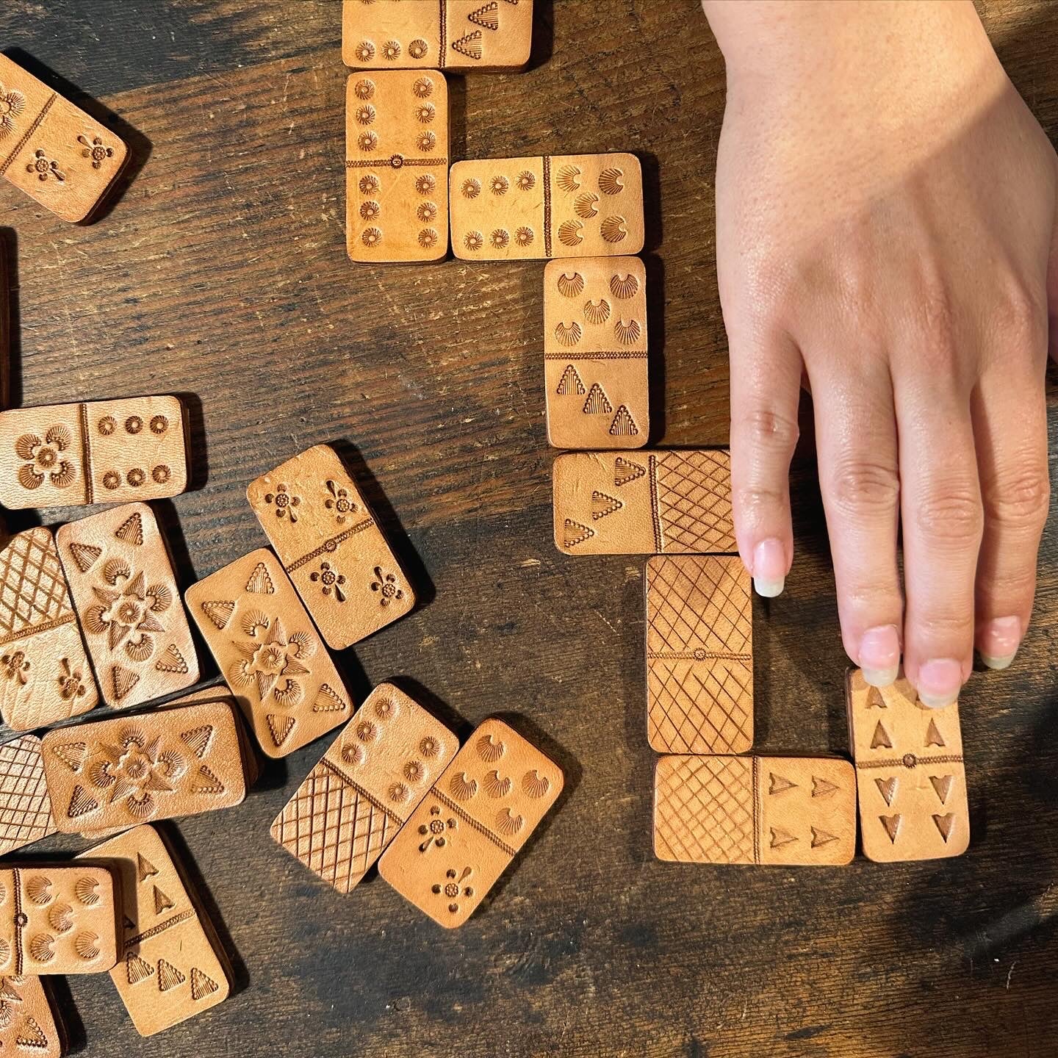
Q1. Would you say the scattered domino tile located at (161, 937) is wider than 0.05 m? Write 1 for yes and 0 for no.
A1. 0

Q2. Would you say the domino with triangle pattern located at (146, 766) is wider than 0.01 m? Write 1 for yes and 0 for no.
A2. 1

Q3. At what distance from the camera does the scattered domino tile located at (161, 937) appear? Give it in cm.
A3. It's 28.0 cm away.

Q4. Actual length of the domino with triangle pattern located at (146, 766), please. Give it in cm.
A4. That's around 4.8 cm.

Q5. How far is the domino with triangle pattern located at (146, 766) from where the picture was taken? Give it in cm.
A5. I'd estimate 28.0 cm.

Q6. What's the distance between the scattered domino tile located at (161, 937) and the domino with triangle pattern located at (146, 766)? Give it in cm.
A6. My estimate is 4.2 cm.

